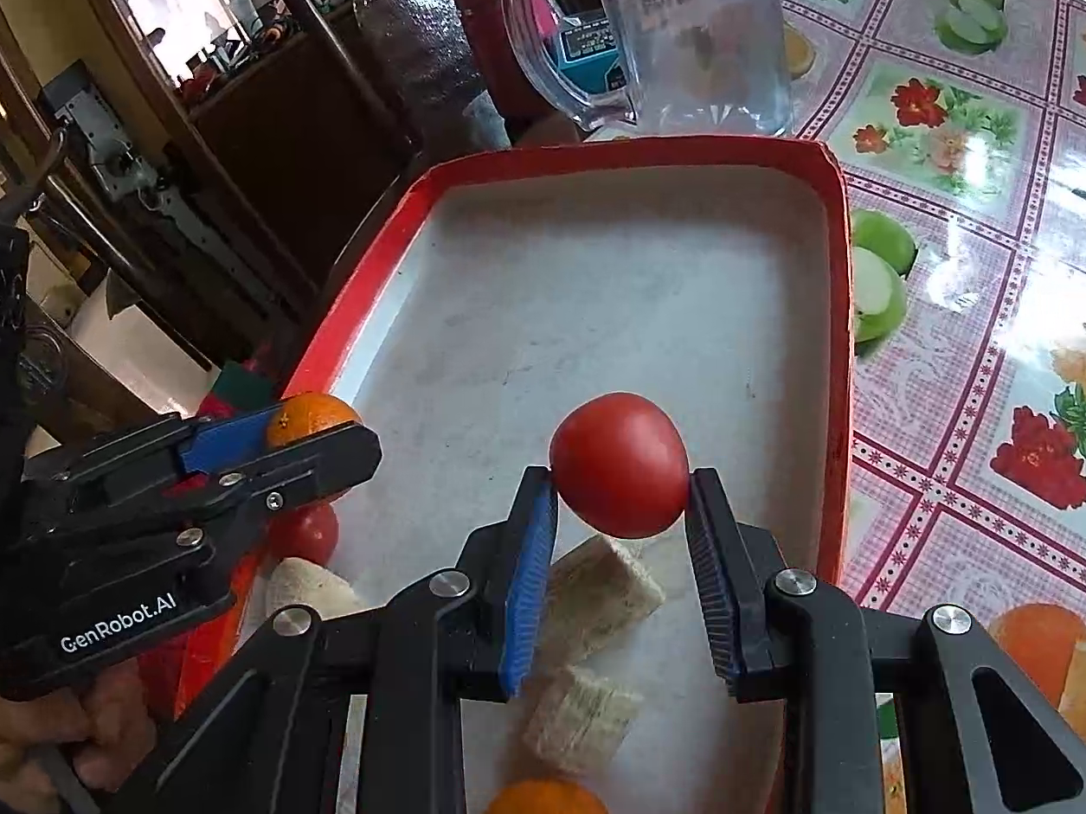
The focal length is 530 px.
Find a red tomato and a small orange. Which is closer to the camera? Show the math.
Red tomato: at (620, 466), depth: about 10.7 cm
Small orange: at (311, 412), depth: about 14.7 cm
Compare the depths: 10.7 < 14.7
Closer: red tomato
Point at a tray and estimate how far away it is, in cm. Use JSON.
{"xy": [682, 271], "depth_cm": 21.2}
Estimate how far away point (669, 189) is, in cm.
23.3
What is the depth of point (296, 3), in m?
0.420
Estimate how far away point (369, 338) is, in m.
0.230
